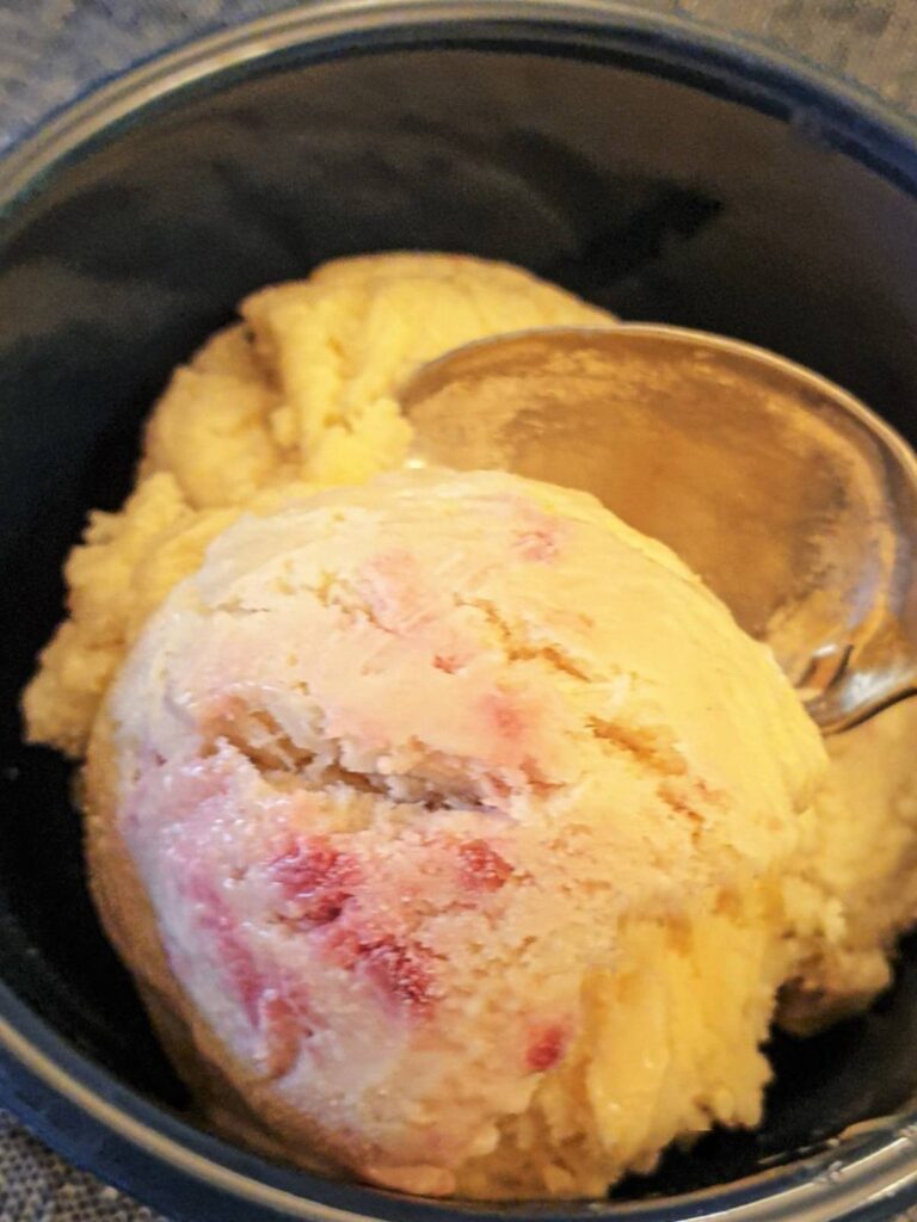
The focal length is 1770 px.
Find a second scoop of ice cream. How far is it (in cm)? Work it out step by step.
Location: (454, 833)
Edges: (215, 547), (705, 1121)
Size in the image = √((705 - 215)² + (1121 - 547)²) = 755 px
Actual size ≈ 6.0 cm
Distance = focal length · actual size / size in the image = 1770 · 6.0 / 755 = 14.1 cm
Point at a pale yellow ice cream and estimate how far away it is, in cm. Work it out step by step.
Location: (270, 436)
Edges: (26, 695), (475, 259)
Size in the image = √((475 - 26)² + (695 - 259)²) = 626 px
Actual size ≈ 6.2 cm
Distance = focal length · actual size / size in the image = 1770 · 6.2 / 626 = 17.5 cm
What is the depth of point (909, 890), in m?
0.163
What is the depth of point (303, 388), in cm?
17.4
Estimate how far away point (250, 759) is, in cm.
14.2
